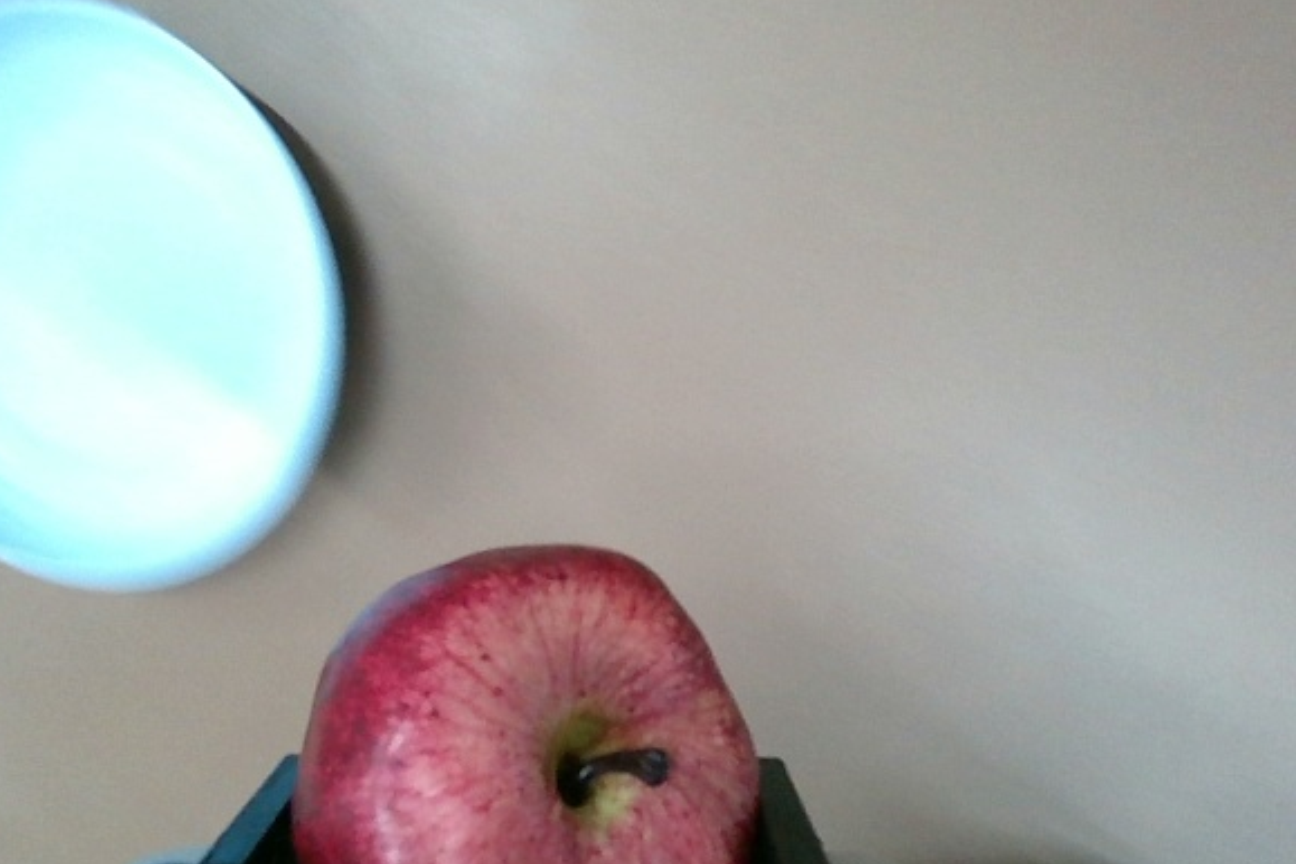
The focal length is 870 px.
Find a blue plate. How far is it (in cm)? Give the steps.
Pixel: (104, 283)
Opposite edges: (102, 1), (102, 587)
Span in the image = 587 − 1 = 586 px
True span ≈ 20.2 cm
Distance = focal length × true span / span in the image = 870 × 20.2 / 586 = 30.0 cm
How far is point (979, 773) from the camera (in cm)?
32.6
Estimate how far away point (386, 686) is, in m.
0.117
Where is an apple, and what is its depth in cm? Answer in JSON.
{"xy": [527, 797], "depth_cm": 11.4}
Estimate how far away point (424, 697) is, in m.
0.116
